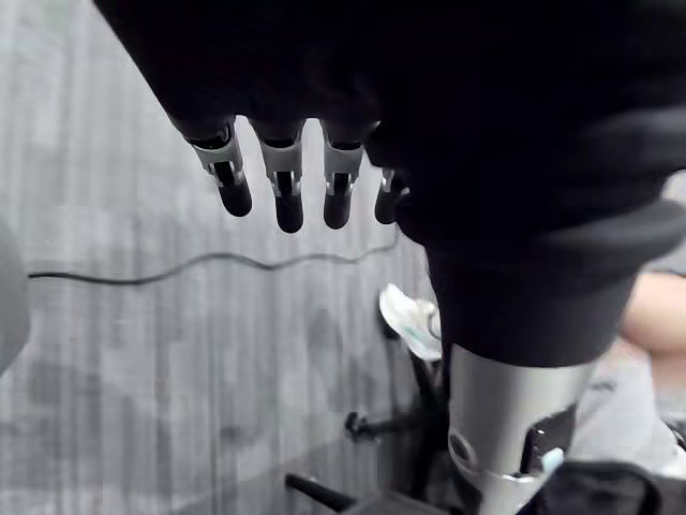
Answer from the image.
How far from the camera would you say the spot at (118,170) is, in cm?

61.0 cm.

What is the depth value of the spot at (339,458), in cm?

96.8 cm.

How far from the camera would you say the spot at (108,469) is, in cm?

57.3 cm.

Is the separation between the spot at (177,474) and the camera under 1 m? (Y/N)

Y.

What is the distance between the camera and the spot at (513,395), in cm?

6.8 cm.

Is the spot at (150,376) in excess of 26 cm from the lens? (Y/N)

Y.

